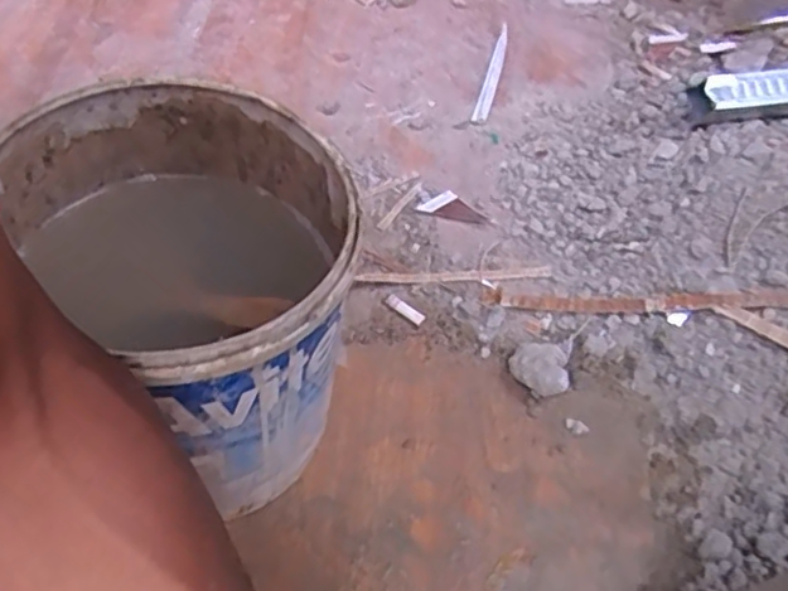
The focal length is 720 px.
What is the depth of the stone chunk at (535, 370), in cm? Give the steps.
Opposite edges: (509, 371), (567, 371)
Real size ≈ 3.9 cm
Size in pixels = 567 − 509 = 58 px
Distance = focal length × real size ÷ size in pixels = 720 × 3.9 ÷ 58 = 48.4 cm
